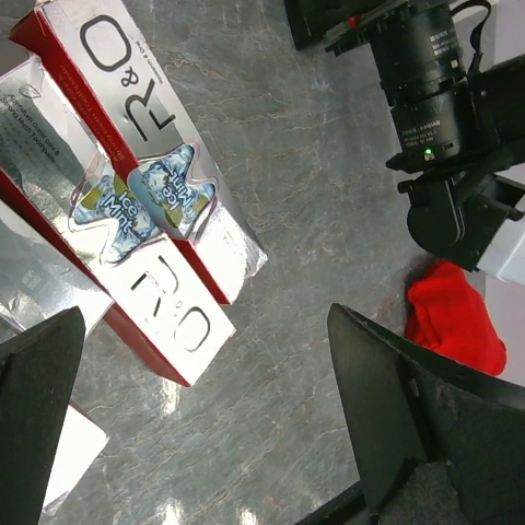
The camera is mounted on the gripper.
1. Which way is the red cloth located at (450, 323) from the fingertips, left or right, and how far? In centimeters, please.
Relative to the jaws, the side-to-side position of the red cloth located at (450, 323) is 28.2 cm to the right.
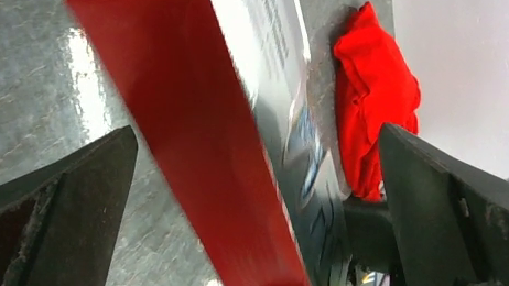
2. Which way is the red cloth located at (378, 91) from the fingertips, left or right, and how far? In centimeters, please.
Relative to the jaws, the side-to-side position of the red cloth located at (378, 91) is 14.5 cm to the right.
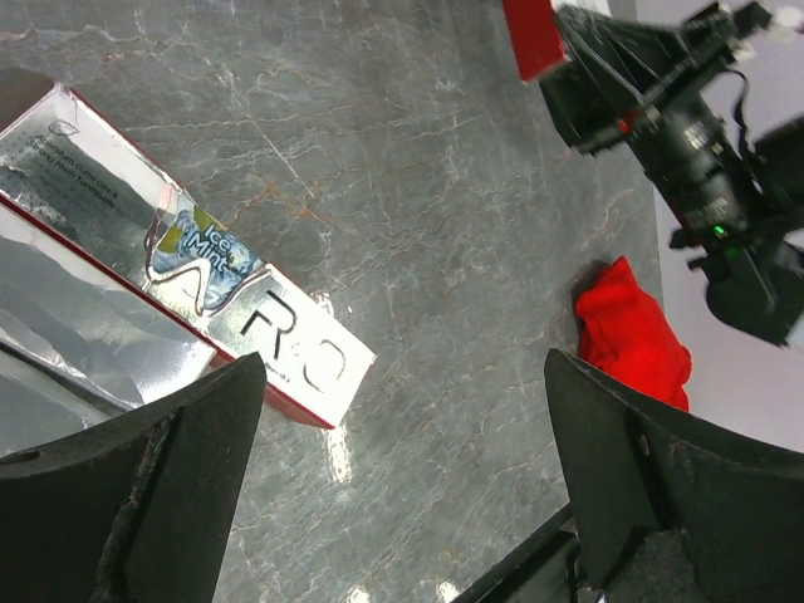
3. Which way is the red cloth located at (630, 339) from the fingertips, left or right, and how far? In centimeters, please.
Relative to the jaws, the side-to-side position of the red cloth located at (630, 339) is 23.5 cm to the right.
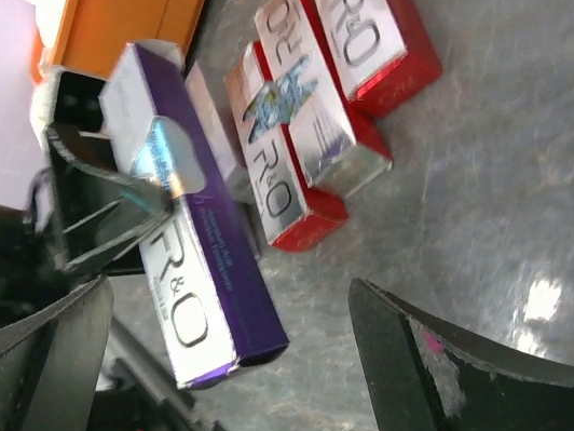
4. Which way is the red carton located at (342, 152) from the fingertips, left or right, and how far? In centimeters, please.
Relative to the jaws, the side-to-side position of the red carton located at (342, 152) is 6.9 cm to the right.
